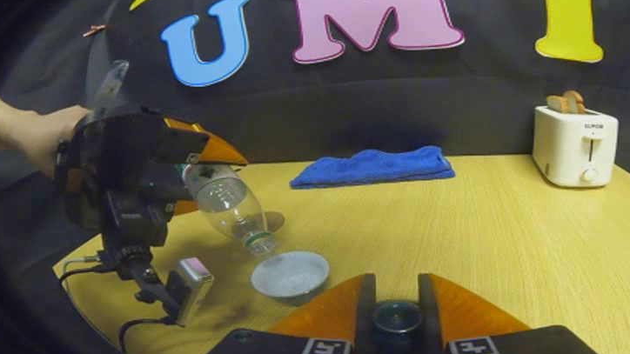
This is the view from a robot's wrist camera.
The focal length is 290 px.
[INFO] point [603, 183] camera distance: 11.3 inches
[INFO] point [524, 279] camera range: 8.3 inches
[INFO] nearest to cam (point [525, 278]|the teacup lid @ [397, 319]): the teacup lid @ [397, 319]
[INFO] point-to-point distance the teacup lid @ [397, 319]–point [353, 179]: 18.9 inches
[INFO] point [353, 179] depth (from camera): 22.5 inches
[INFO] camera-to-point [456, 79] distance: 19.4 inches
